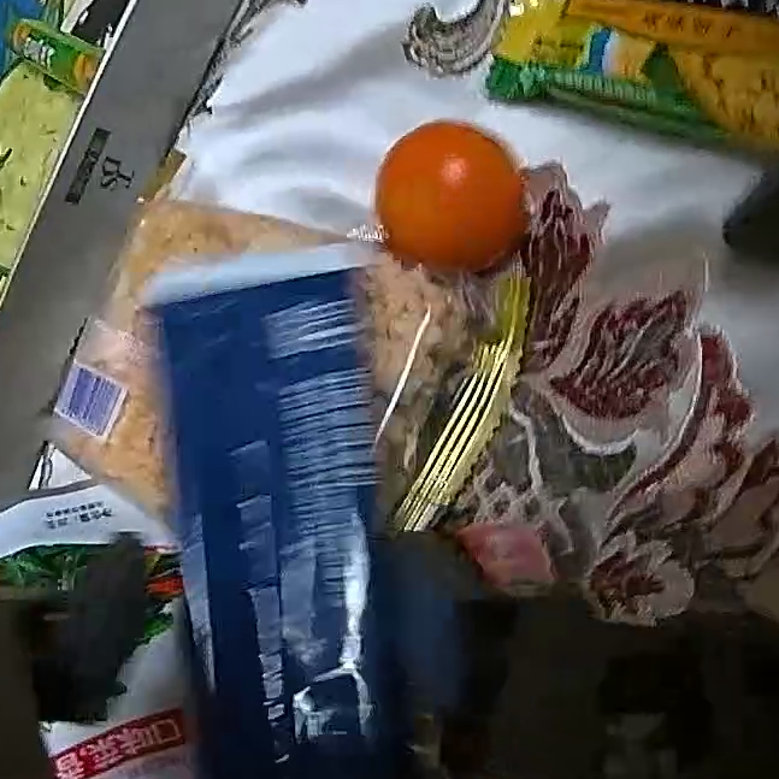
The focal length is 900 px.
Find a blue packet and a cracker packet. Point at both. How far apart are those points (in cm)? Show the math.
Blue packet: at (270, 401), depth ≈ 15.0 cm
Cracker packet: at (691, 15), depth ≈ 14.6 cm
Difference in the image plane ≈ 10.6 cm
Depth difference = 15.0 − 14.6 = 0.4 cm
Straight-line distance = √(difference in the image plane² + depth difference²) = √(10.6² + 0.4²) = 10.6 cm
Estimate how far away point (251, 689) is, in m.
0.138
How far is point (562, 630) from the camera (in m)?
0.089
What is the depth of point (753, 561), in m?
0.125
